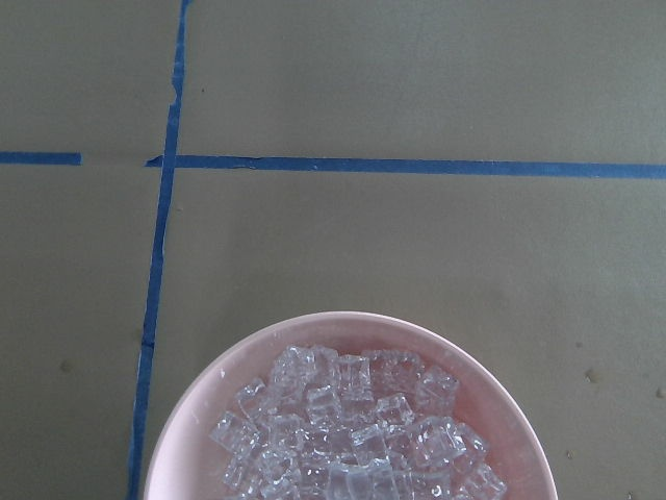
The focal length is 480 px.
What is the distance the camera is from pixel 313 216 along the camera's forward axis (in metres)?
0.356

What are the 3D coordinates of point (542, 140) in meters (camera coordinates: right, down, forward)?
(0.151, -0.078, 0.348)

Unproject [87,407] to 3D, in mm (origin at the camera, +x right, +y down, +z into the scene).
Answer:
(-181, 117, 352)

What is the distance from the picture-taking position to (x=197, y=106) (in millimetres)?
376

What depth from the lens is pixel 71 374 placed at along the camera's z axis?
14.05 inches

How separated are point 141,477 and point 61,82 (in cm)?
31.4

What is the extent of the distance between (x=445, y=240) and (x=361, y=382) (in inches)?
4.72

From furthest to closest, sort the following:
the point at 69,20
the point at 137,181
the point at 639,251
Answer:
the point at 69,20 → the point at 137,181 → the point at 639,251

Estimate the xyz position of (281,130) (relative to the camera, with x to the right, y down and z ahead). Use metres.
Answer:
(-0.040, -0.090, 0.367)

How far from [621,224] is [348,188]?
0.193m

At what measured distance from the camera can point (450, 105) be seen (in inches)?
14.07

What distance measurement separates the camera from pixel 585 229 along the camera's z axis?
0.337 m

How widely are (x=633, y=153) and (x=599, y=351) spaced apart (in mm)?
142

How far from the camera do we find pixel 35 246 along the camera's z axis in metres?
0.373

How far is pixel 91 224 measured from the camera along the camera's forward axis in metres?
0.372

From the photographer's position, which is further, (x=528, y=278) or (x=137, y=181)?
(x=137, y=181)

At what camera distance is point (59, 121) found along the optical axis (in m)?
0.386

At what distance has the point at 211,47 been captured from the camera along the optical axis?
38.2 centimetres

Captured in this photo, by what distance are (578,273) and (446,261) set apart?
0.090 meters

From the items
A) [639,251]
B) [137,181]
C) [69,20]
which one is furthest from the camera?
[69,20]

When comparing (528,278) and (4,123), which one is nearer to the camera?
(528,278)

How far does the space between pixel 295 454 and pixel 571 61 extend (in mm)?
335
